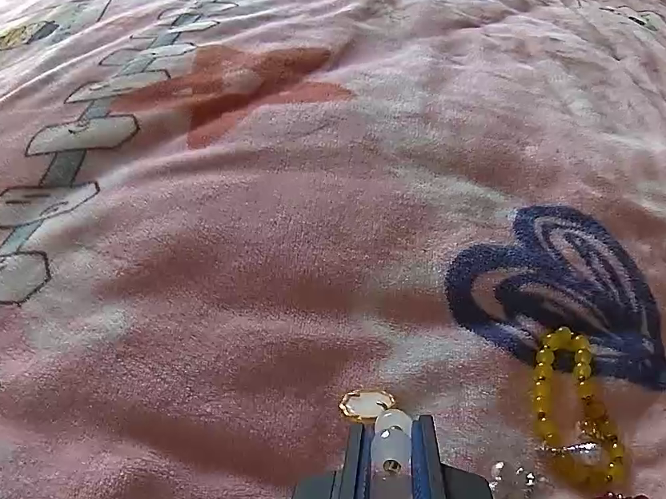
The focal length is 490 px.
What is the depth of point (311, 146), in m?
0.265
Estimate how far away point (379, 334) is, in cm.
20.4
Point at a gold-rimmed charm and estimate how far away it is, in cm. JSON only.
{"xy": [366, 404], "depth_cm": 18.5}
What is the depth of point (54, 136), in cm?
25.8
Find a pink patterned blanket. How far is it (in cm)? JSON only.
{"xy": [270, 268], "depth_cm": 21.3}
